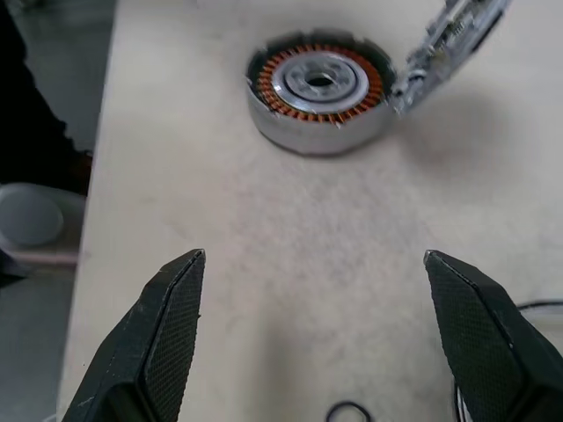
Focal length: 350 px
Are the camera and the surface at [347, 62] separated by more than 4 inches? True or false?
true
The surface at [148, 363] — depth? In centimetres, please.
6.3 centimetres
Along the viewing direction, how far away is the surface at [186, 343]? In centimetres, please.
8.3 centimetres
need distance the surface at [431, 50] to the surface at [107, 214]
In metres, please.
0.185 metres
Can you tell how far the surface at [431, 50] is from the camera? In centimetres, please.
16.6 centimetres
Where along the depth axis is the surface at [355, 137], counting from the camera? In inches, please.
7.9 inches
